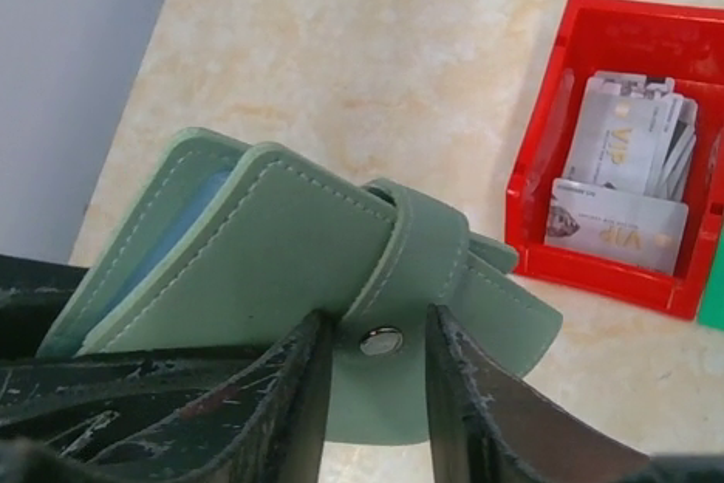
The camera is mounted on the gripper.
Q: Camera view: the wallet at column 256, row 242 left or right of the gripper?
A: left
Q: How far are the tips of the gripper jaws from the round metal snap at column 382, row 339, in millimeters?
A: 5 mm
